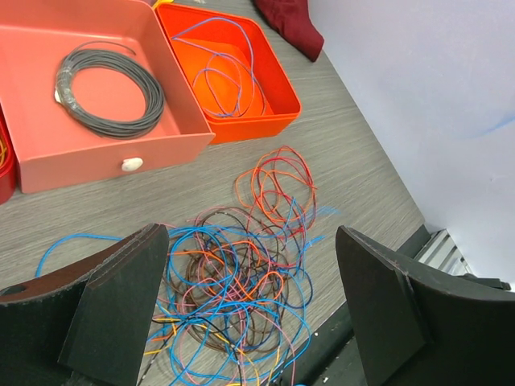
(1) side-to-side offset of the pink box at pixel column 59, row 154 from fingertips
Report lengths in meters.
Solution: 0.154 meters to the left
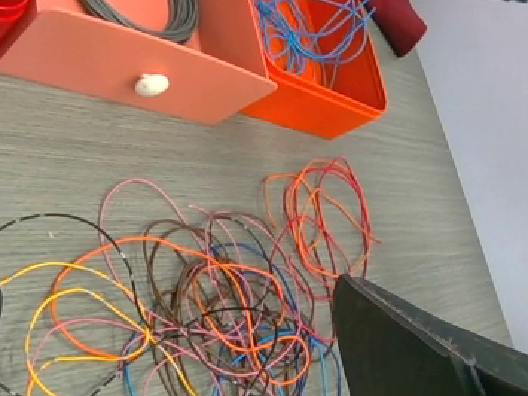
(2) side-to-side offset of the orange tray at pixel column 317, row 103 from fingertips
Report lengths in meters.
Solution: 0.121 meters to the right
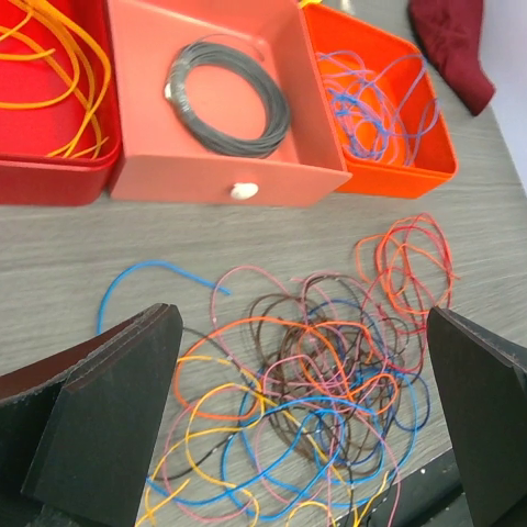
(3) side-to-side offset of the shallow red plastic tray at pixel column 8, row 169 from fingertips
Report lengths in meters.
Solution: 0.162 meters to the left
